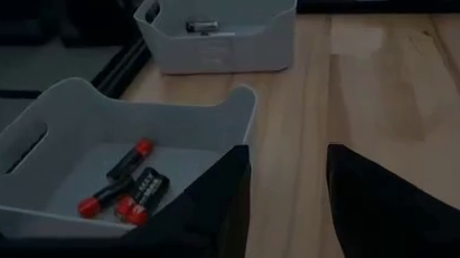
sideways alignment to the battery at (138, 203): 4 in to the left
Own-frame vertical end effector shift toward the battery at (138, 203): Down
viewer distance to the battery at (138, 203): 12 in
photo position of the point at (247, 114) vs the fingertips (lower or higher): Higher
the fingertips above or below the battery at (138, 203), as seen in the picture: Above
